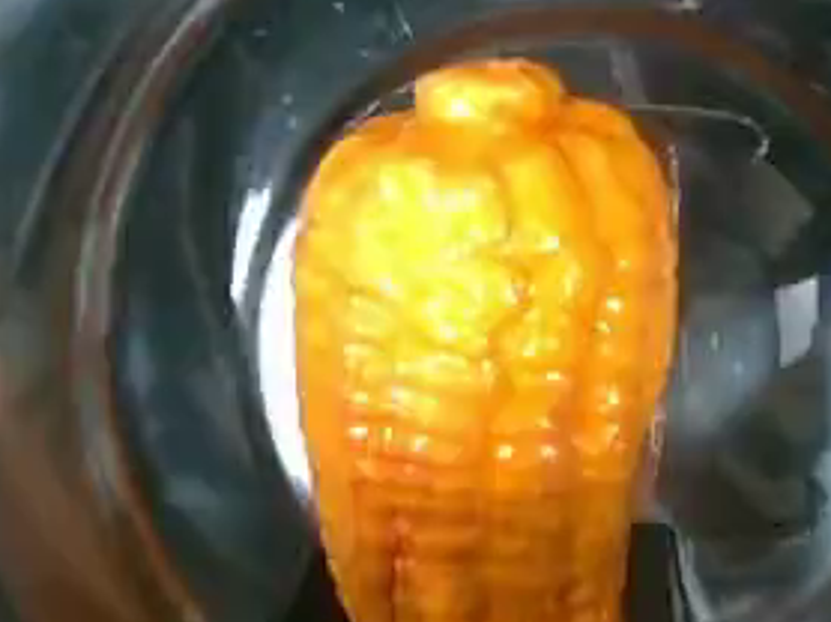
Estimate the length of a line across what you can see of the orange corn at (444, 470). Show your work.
Physical span ≈ 3.7 cm
Edges: (312, 470), (638, 470)
Span in pixels = 638 - 312 = 326 px
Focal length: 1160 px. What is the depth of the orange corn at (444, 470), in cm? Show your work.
Depth = focal length · physical span / span in pixels = 1160 · 3.7 / 326 = 13.2 cm
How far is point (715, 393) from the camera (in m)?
0.22
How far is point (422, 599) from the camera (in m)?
0.13
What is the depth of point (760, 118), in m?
0.22
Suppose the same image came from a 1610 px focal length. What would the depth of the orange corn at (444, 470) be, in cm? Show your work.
Depth = focal length · physical span / span in pixels = 1610 · 3.7 / 326 = 18.3 cm
